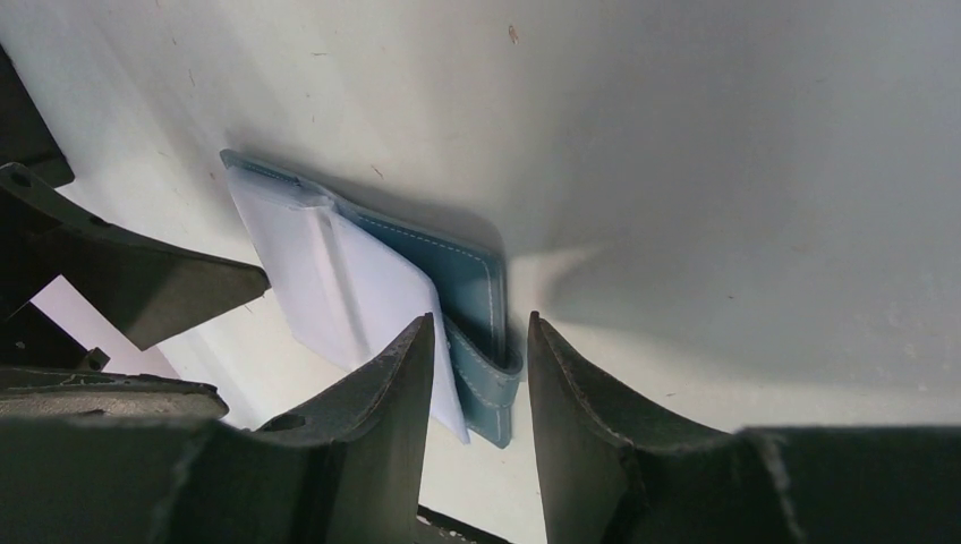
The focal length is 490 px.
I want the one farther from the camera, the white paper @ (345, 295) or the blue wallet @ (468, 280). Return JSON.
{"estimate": "white paper"}
